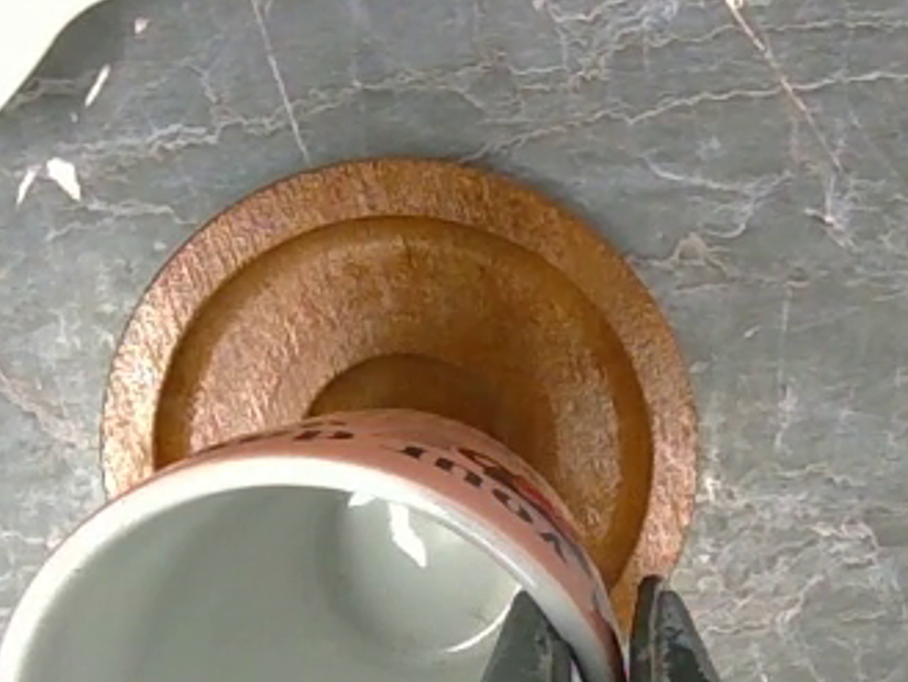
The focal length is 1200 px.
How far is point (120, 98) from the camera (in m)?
0.214
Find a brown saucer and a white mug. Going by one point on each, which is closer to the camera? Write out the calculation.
Brown saucer: at (398, 285), depth: about 21.5 cm
White mug: at (252, 630), depth: about 15.8 cm
Compare the depths: 15.8 < 21.5
Answer: white mug
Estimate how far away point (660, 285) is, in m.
0.231
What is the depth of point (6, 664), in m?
0.123
